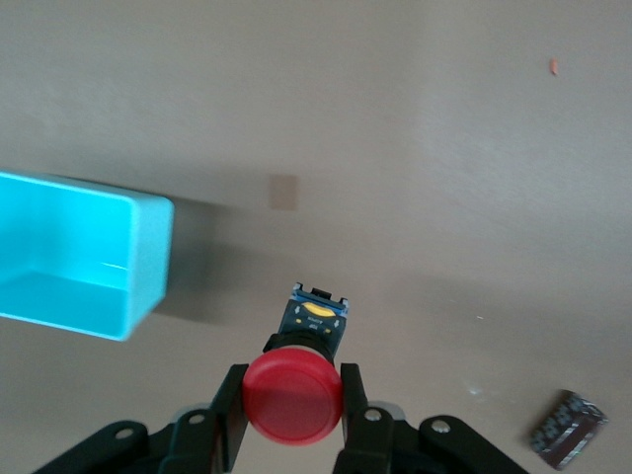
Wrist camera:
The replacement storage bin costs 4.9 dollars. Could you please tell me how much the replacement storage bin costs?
4.9 dollars

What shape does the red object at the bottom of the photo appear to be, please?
The red object appears round.

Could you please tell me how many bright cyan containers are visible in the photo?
There is one bright cyan container.

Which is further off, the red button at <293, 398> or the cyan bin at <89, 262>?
The cyan bin, I'd say.

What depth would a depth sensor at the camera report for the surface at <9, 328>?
Close to 36.5 centimeters.

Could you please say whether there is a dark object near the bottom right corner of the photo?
Yes, there is a dark object near the bottom right corner.

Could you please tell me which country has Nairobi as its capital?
Nairobi is the capital of Kenya.

